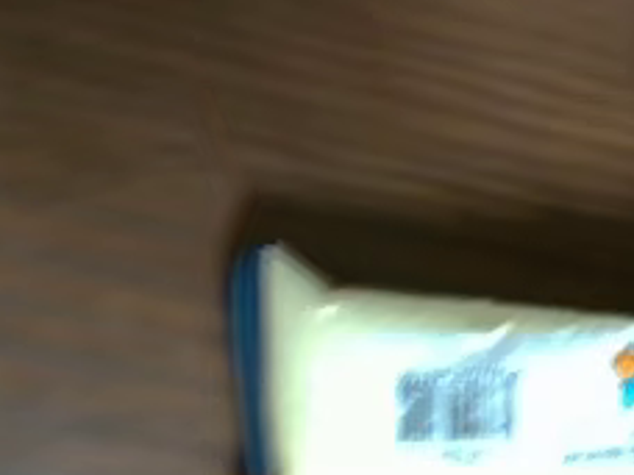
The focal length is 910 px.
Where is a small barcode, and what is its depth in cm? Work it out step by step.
Location: (457, 401)
Edges: (399, 404), (513, 404)
Apparent size = 513 - 399 = 114 px
Real size ≈ 2.6 cm
Depth = focal length × real size / apparent size = 910 × 2.6 / 114 = 20.8 cm
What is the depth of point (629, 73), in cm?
25.6
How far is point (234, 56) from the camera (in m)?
0.21
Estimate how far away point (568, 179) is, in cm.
25.1
